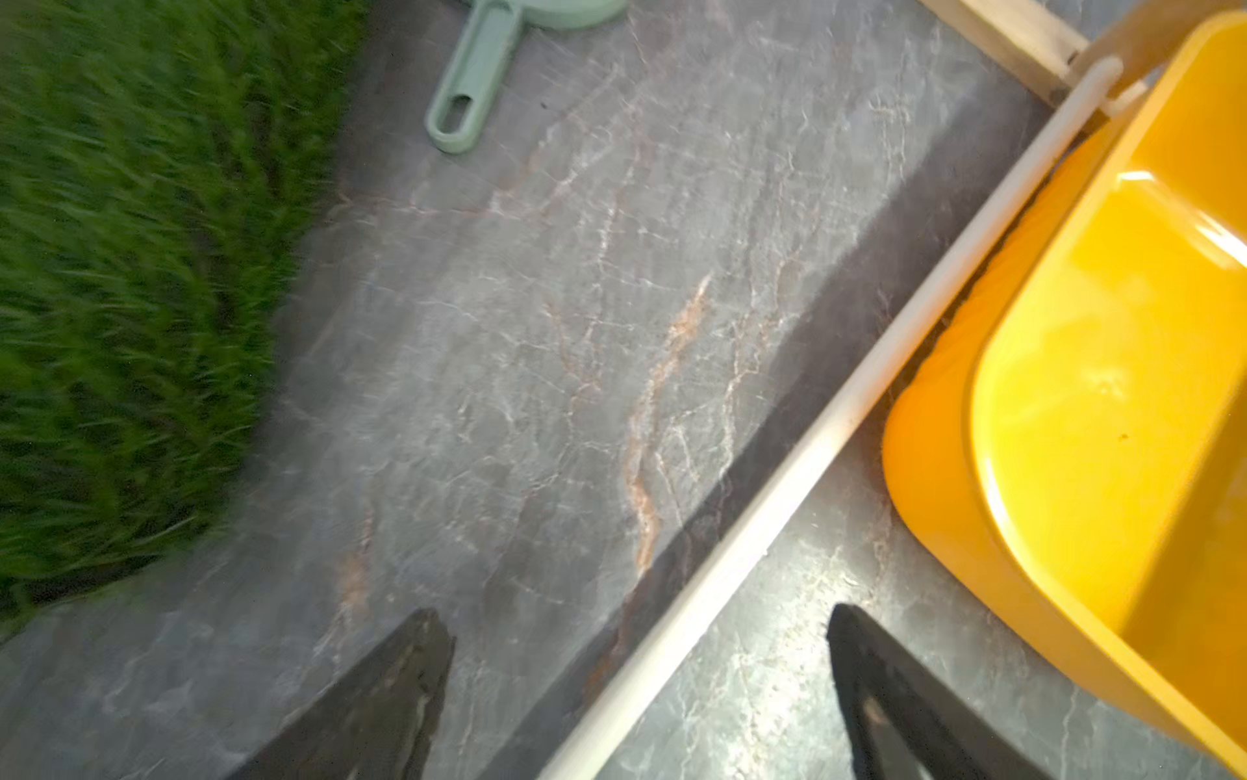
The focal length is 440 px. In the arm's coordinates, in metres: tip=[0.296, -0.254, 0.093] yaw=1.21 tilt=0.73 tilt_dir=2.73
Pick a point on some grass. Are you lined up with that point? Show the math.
Grass: at (171, 106)
Going straight down, the gripper lands at: (619, 578)
Offset right in the image ≈ -0.155 m
Offset up in the image ≈ 0.147 m
Image right, in the arm's axes = (cos(yaw), sin(yaw)) = (cos(1.21), sin(1.21)) = (0.353, 0.936)
Image up, in the arm's axes = (-sin(yaw), cos(yaw)) = (-0.936, 0.353)
Move = offset right × image right + offset up × image up = -0.155 × (0.353, 0.936) + 0.147 × (-0.936, 0.353) = (-0.192, -0.093) m
Target = tip + move = (0.296, -0.254) + (-0.192, -0.093) = (0.104, -0.347) m
Distance to move = √((-0.192)² + (-0.093)²) = 0.213 m
Lined up (within 0.02 m)? 0.213 ≥ 0.02, so no
